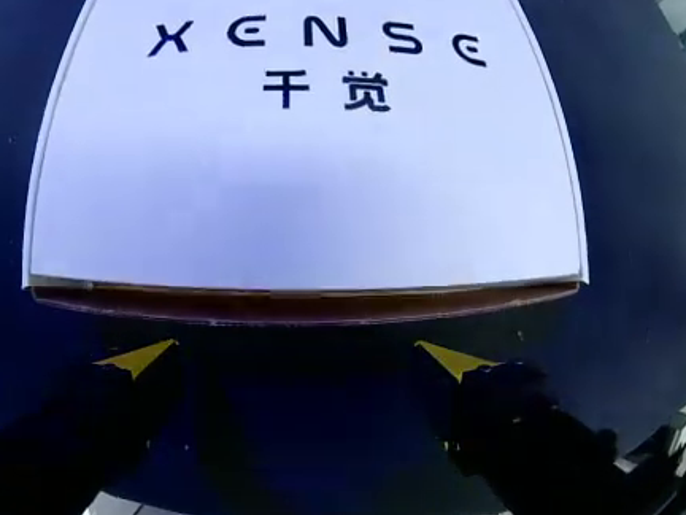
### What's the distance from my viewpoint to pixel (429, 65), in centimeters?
Depth: 9.7 cm.

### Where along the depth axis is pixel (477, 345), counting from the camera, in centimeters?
13.4 cm.

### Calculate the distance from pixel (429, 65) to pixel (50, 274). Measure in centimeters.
Estimated: 14.2 cm.

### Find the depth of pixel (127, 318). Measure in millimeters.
Close to 113 mm.

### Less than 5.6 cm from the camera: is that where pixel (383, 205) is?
no

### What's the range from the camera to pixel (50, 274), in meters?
0.075 m or so.

